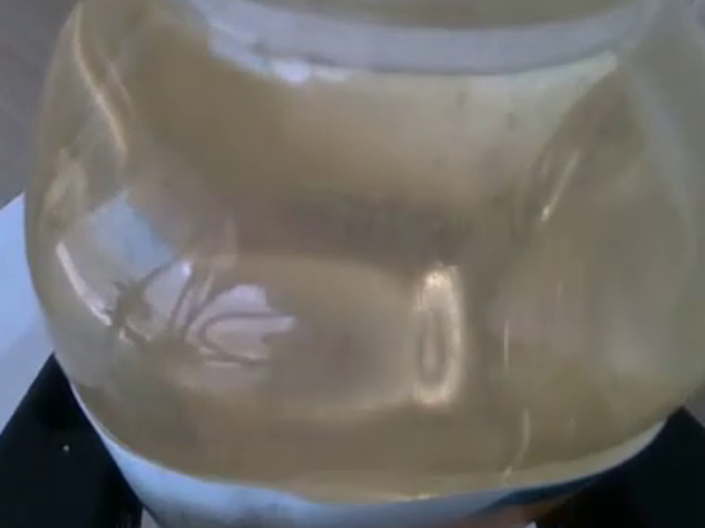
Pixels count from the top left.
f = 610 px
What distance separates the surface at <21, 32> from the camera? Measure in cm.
31.6 cm
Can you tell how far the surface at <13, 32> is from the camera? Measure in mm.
317 mm
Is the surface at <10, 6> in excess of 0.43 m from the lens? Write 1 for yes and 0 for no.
0
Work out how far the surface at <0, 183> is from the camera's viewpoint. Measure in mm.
252 mm
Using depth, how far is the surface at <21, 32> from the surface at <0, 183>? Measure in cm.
11.7 cm
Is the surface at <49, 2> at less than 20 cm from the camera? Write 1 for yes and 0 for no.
0
